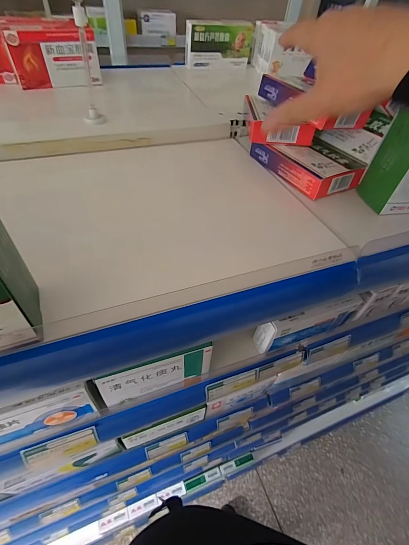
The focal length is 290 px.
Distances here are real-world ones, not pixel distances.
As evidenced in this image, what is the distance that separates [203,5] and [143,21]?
0.331m

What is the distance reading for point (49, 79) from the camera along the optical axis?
50.3 cm

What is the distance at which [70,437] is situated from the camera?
12.25 inches

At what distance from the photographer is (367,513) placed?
1.198 meters

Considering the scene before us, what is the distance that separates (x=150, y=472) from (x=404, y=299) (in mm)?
607

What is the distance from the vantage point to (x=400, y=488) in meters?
1.274

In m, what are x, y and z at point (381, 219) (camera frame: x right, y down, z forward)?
(0.194, -0.058, 0.316)

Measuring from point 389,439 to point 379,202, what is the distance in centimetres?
157.4

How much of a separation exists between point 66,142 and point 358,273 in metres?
0.374

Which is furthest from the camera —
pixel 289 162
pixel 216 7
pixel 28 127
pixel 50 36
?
pixel 216 7

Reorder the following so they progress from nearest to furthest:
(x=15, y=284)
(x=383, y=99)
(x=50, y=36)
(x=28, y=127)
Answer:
(x=15, y=284), (x=383, y=99), (x=50, y=36), (x=28, y=127)

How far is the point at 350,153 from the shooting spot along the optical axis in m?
0.357

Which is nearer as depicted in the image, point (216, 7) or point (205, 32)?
point (205, 32)

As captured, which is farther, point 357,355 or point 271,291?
point 357,355

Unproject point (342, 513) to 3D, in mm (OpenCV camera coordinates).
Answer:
(568, 997, 1185)

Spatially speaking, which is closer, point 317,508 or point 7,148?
point 7,148

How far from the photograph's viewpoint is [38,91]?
50.9cm

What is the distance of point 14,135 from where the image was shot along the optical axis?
0.536 meters

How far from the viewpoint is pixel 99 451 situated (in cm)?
40.6

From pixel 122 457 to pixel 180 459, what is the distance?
223 mm

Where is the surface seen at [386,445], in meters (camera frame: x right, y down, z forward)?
(0.876, 0.831, 1.381)

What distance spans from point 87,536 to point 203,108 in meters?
1.339

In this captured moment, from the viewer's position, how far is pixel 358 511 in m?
1.196
